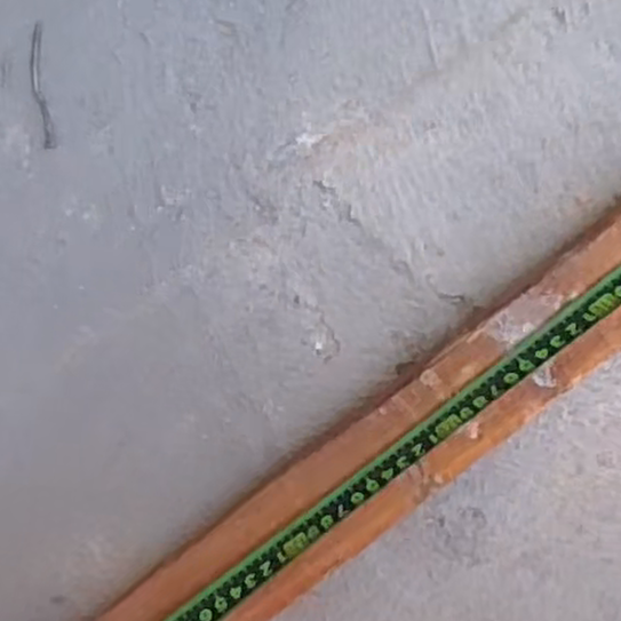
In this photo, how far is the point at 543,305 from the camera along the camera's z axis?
45.8cm

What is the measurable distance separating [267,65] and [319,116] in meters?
0.044

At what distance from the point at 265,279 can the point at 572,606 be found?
25.3cm

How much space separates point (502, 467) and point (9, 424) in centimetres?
29.1

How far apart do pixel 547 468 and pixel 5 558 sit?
1.054ft

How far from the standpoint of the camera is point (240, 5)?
0.505 m

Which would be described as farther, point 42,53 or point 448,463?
point 42,53

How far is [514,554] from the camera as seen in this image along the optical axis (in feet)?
1.621

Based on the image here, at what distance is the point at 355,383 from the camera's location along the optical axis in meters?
0.498

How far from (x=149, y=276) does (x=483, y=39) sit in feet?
0.774

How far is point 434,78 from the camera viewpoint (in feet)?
1.639

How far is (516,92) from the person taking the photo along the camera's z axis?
1.634 feet

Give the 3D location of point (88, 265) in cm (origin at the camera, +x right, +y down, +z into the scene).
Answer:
(-13.4, -2.7, 50.7)

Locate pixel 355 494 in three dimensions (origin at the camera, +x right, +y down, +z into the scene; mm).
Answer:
(22, 95, 446)

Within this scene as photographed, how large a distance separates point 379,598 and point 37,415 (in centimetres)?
22.8

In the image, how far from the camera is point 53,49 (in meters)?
0.507

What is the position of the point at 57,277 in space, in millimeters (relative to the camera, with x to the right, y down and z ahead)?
(-153, -20, 507)

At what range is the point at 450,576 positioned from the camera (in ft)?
1.623

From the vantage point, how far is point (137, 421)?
49.7 cm
